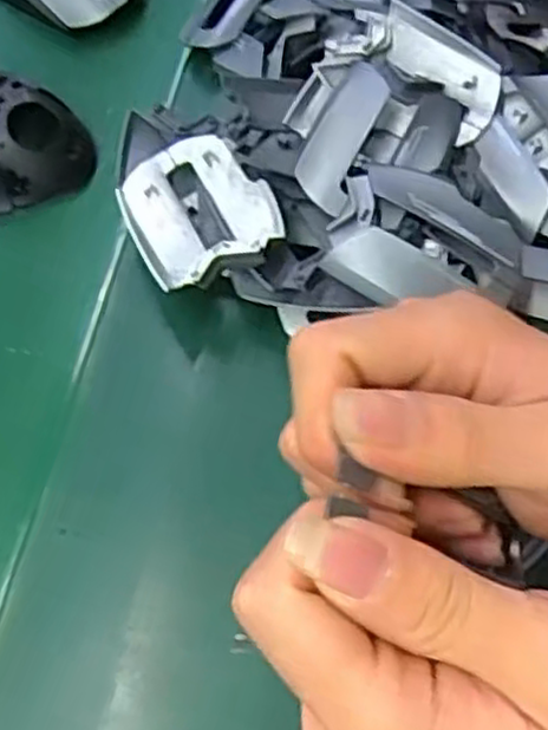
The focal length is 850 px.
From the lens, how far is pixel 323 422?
20.3 centimetres

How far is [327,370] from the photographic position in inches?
8.06

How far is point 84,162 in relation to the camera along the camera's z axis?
0.432 metres

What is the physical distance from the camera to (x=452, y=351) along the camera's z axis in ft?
0.696

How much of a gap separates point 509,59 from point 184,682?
1.040 ft

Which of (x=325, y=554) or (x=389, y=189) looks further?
(x=389, y=189)

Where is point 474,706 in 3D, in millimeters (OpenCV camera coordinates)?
(42, 72, 187)

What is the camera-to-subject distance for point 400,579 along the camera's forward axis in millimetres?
188

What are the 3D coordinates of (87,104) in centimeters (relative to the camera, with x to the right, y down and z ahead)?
(-10.1, -14.2, 45.7)

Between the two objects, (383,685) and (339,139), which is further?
(339,139)

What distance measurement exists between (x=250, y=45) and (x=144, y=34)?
87mm

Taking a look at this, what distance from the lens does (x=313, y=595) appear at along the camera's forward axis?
7.39 inches

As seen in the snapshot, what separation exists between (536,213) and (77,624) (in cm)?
24.9

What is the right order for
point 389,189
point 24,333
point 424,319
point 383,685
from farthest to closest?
point 24,333 > point 389,189 > point 424,319 > point 383,685

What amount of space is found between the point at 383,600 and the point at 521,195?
0.231 m

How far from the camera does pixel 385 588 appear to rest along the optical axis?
0.615 ft

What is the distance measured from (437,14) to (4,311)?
0.826 feet

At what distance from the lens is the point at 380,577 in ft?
0.616

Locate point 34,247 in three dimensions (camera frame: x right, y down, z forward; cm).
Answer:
(-11.6, -5.7, 41.6)

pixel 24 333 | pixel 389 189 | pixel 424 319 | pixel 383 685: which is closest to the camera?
pixel 383 685

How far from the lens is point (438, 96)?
0.375 metres

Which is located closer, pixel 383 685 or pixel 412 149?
pixel 383 685
